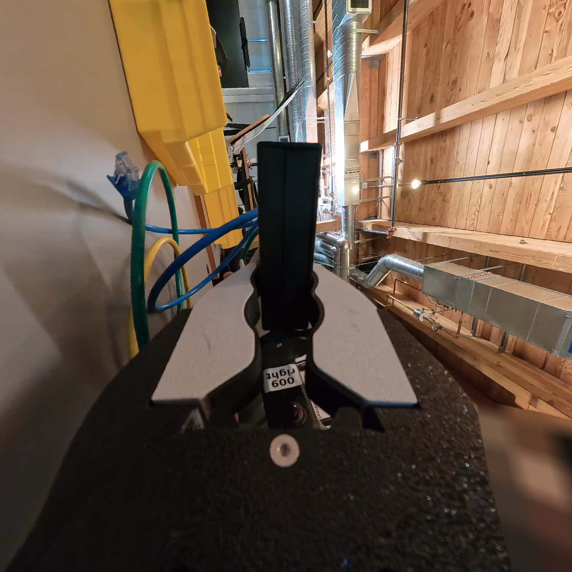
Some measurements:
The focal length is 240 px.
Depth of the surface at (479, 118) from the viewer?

2371 millimetres

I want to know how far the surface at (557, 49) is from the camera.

1837 millimetres

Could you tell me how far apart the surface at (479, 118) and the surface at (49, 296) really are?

3457 millimetres

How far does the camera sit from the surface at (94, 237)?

152 millimetres

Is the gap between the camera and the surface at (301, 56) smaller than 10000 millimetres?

yes

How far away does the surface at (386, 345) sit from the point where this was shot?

78 millimetres

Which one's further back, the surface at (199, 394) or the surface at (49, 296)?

the surface at (49, 296)

